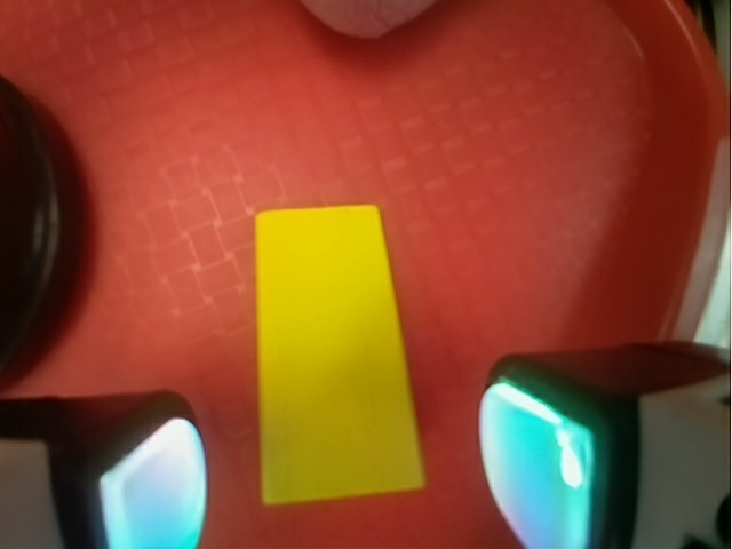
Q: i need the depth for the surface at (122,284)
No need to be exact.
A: Around 0.09m.
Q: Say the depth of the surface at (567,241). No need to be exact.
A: Around 0.10m.
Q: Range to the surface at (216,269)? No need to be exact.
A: Around 0.09m.
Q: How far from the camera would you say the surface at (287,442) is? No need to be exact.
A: Around 0.07m.
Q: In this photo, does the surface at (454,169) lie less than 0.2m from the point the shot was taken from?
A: Yes.
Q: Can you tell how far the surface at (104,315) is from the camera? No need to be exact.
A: Around 0.09m.
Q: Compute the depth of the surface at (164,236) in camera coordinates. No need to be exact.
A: Around 0.09m.
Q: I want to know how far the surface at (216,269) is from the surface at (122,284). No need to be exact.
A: Around 0.02m.
